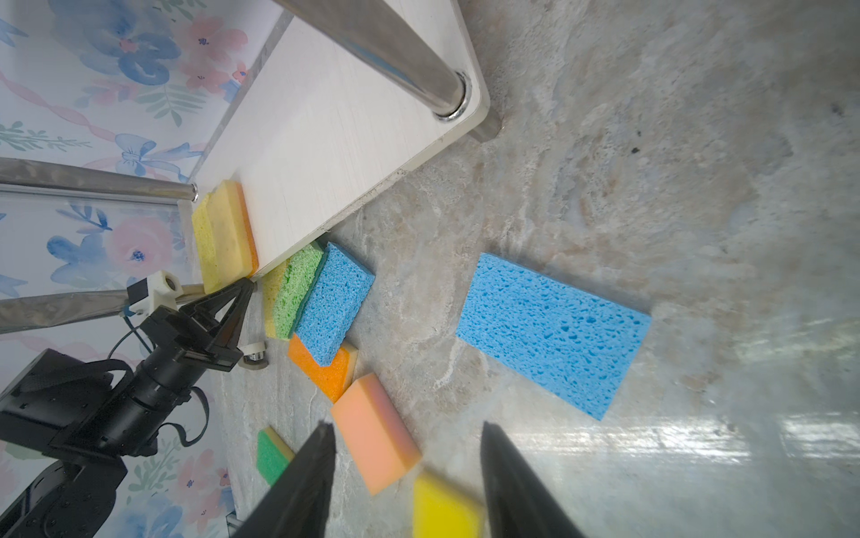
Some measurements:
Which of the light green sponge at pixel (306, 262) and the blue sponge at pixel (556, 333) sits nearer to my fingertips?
the blue sponge
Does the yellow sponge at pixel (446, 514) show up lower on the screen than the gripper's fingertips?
yes
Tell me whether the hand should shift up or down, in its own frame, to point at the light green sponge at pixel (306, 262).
down
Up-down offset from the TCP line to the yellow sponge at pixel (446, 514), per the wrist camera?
down by 230 millimetres
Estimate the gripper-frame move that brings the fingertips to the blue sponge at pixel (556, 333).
right by 111 millimetres, down by 50 millimetres and forward by 113 millimetres
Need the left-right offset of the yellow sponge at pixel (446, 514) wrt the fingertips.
right by 39 millimetres
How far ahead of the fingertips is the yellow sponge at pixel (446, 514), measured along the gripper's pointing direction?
93 millimetres
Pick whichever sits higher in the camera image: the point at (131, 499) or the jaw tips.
the jaw tips
